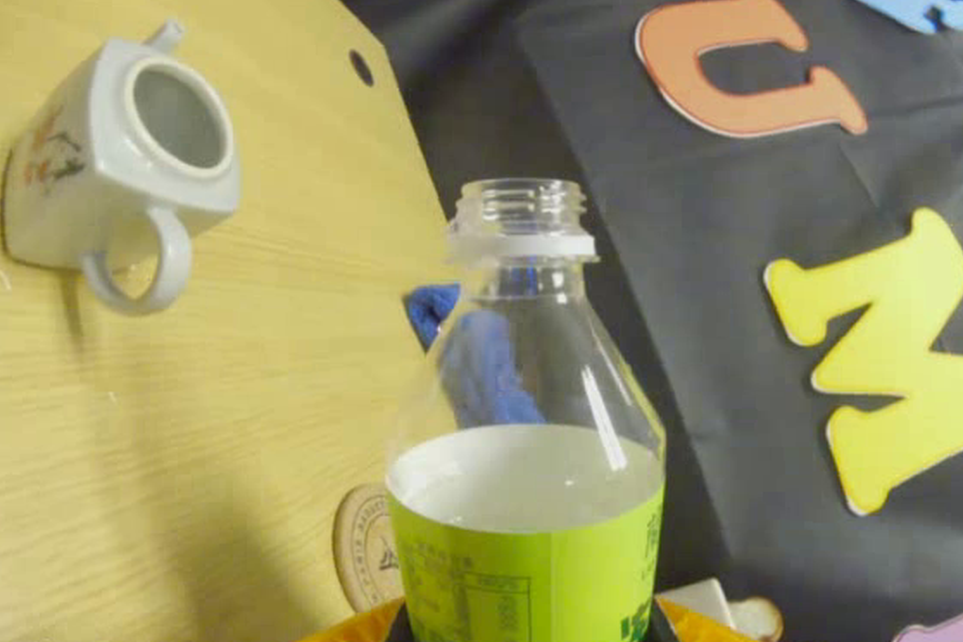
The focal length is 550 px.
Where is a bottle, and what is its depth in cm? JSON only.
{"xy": [525, 456], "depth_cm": 9.6}
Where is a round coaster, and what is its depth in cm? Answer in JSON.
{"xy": [365, 546], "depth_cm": 24.5}
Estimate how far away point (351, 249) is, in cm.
40.5
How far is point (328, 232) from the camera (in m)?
0.38
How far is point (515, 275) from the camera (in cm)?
10.6
